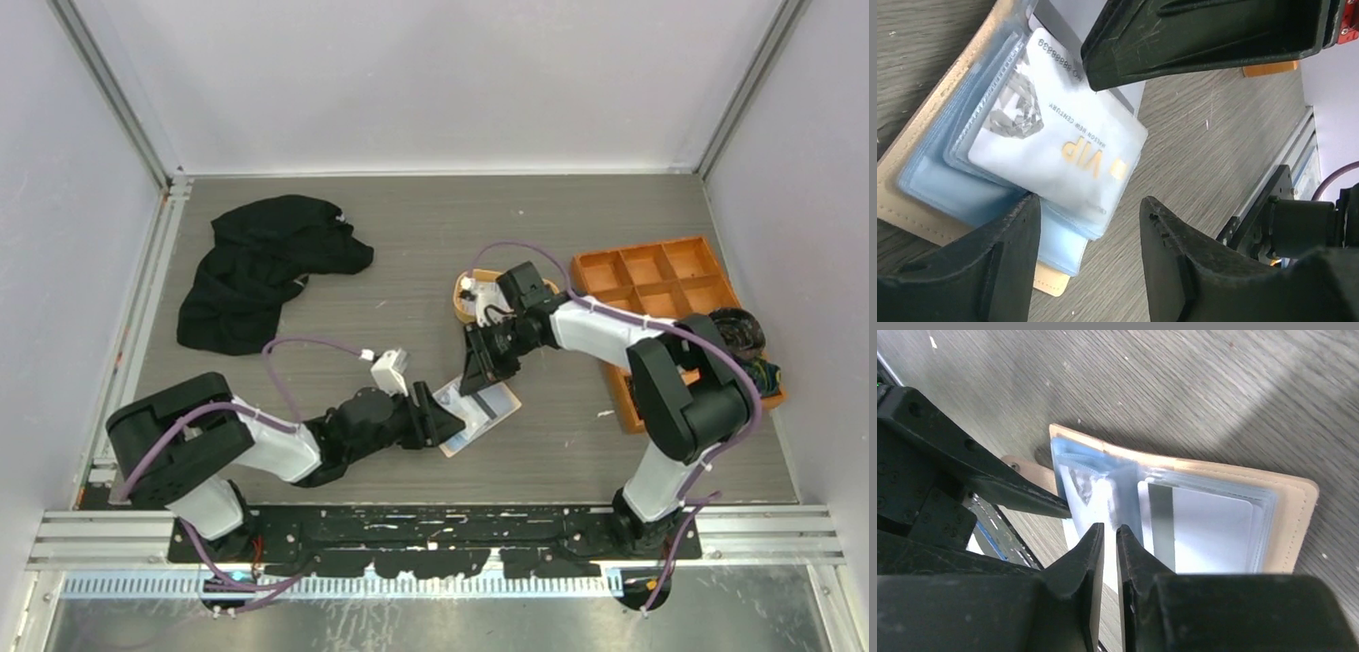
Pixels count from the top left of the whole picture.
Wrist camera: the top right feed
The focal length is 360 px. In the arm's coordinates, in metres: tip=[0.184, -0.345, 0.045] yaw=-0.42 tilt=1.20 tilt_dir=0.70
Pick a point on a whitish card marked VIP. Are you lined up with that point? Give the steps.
Whitish card marked VIP: at (1067, 141)
Spot straight below the gripper: (1076, 202)
Gap right in the picture: about -0.012 m
Gap up in the picture: about 0.024 m
Picture right, in the arm's axes = (cos(yaw), sin(yaw)) = (cos(-0.42), sin(-0.42)) = (0.913, -0.408)
Picture up, in the arm's axes = (-sin(yaw), cos(yaw)) = (0.408, 0.913)
Move = gap right * picture right + gap up * picture up = -0.012 * (0.913, -0.408) + 0.024 * (0.408, 0.913) = (-0.001, 0.027) m
Goal = tip + move = (0.184, -0.345) + (-0.001, 0.027) = (0.183, -0.318) m
Length of the move = sqrt((-0.001)^2 + 0.027^2) = 0.027 m
Lined up (within 0.02 m)? 0.027 >= 0.02, so no
